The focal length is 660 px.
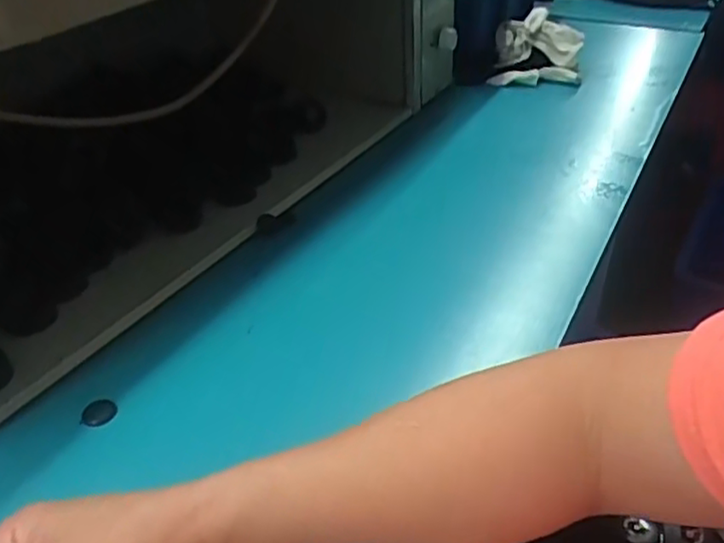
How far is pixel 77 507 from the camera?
0.29 m

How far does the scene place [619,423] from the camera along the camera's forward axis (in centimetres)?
29.7

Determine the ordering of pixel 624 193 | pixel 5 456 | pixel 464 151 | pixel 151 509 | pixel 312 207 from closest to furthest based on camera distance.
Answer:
pixel 151 509, pixel 5 456, pixel 624 193, pixel 312 207, pixel 464 151

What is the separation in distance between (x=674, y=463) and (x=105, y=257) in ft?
1.60

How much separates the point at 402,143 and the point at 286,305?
0.31m

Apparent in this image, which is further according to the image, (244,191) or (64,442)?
(244,191)

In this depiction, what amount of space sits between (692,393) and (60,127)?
554mm

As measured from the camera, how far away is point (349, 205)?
0.80 m

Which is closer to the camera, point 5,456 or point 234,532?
point 234,532

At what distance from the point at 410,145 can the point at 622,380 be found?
0.63 meters

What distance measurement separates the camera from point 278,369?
2.269 ft

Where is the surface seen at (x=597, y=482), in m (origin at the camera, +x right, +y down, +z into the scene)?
(0.110, 0.098, 0.308)

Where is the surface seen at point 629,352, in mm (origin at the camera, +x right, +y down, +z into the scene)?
(130, 39, 320)

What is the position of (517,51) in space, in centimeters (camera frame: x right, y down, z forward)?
(26.0, -36.8, 110.5)

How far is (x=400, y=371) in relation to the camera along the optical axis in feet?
3.03

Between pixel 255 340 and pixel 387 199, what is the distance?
0.31 metres

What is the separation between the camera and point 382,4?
0.83m

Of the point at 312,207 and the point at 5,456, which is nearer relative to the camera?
the point at 5,456

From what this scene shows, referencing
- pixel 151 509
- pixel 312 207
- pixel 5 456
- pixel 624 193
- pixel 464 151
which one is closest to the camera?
pixel 151 509

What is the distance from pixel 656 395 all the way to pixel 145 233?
19.65 inches

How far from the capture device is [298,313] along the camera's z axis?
0.74 metres

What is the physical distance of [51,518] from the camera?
11.14 inches

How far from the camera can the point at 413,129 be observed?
2.907 feet
